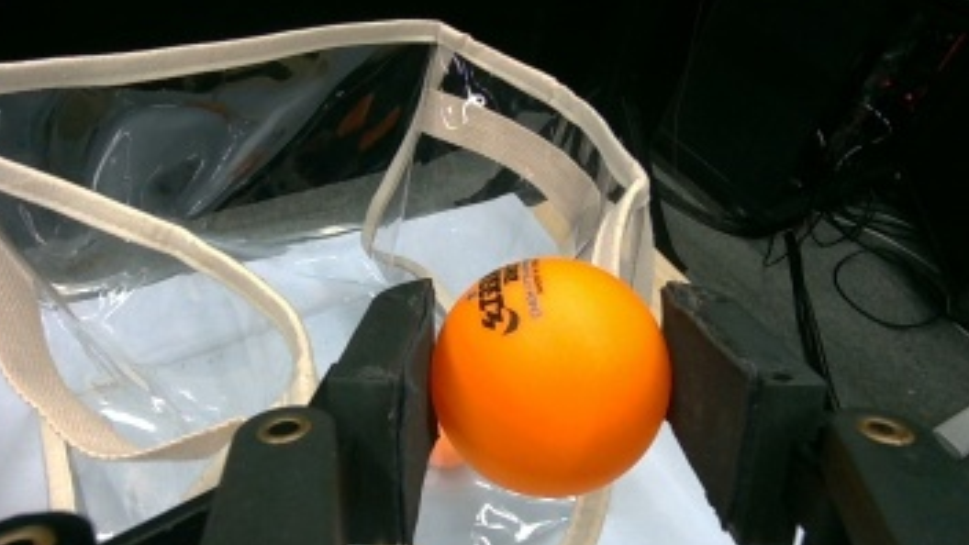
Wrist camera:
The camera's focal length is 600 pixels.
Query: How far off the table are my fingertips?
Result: Around 23.6 centimeters
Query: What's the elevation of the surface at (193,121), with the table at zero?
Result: Around 16.4 centimeters
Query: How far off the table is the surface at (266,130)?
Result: Around 14.9 centimeters
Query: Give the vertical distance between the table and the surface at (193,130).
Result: Around 16.0 centimeters
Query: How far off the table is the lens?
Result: Around 31.9 centimeters
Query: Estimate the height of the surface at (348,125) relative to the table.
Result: Around 14.0 centimeters
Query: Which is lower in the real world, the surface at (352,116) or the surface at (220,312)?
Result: The surface at (220,312)
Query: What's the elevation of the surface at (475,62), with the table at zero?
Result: Around 17.5 centimeters
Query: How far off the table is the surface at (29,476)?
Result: Around 0.0 centimeters
